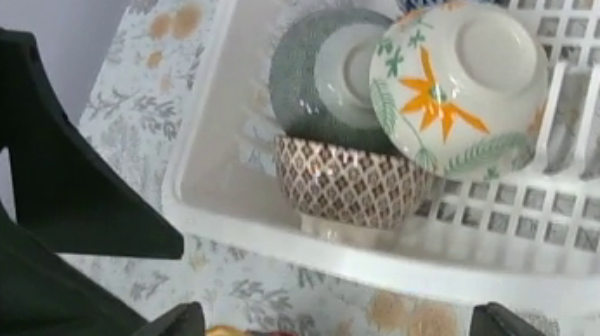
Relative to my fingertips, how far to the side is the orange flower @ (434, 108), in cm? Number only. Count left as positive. -5.4
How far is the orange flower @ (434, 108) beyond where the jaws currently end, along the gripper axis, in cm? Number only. 22.7
